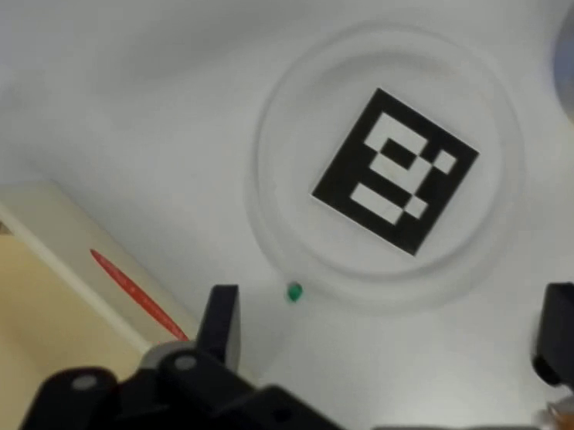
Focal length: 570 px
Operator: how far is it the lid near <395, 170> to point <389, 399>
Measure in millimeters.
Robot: Looks like 111 mm.
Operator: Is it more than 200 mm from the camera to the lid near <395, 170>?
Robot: Yes.
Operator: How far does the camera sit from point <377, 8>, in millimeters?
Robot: I'd estimate 249 mm.
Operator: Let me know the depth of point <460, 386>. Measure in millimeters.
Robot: Estimated at 276 mm.
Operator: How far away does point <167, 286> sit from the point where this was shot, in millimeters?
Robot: I'd say 261 mm.
